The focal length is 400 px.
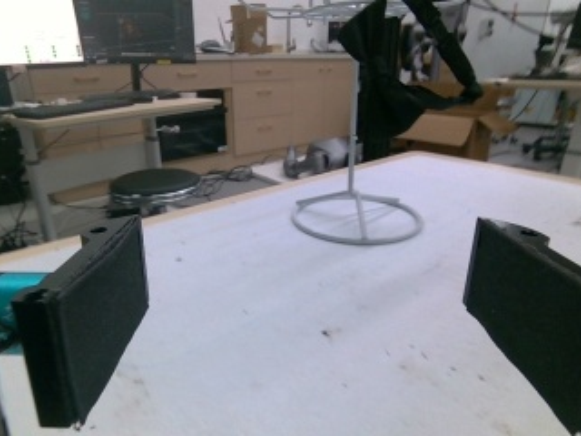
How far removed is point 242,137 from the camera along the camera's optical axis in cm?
312.5

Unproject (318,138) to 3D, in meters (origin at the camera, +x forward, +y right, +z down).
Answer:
(3.682, 0.255, -0.732)

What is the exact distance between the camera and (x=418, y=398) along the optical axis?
0.673 ft

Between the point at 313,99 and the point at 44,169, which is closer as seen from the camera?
the point at 44,169

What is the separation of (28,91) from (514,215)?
2447mm

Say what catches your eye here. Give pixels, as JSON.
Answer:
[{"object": "black strap", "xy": [389, 73]}]

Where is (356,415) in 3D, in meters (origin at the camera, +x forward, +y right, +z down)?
(0.195, 0.032, 0.097)

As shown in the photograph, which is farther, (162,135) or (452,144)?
(162,135)

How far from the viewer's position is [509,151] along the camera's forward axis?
12.254 ft

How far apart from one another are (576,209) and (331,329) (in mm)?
372

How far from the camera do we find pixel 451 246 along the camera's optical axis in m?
0.37

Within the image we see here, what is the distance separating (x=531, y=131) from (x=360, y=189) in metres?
4.96

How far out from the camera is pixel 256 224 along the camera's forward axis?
0.42 m

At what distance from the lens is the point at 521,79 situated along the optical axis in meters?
1.94

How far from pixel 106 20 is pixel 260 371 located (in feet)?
6.02

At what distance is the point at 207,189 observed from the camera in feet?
8.78

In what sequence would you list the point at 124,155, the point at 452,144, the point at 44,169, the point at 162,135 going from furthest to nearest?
the point at 162,135
the point at 452,144
the point at 124,155
the point at 44,169

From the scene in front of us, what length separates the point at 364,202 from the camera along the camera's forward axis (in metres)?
0.48
